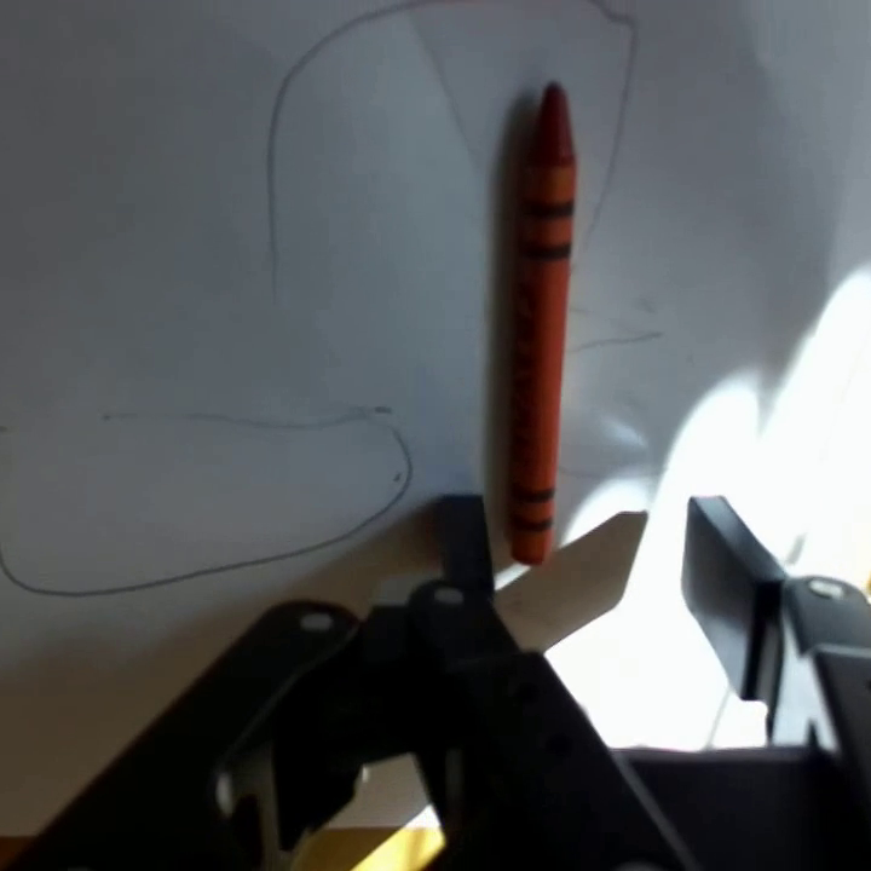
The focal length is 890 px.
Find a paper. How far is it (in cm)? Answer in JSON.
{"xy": [73, 264], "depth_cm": 13.0}
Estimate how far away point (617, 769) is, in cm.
8.3
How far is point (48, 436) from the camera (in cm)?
14.1
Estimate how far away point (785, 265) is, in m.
0.155
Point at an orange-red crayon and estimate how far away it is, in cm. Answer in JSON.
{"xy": [547, 207], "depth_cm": 13.6}
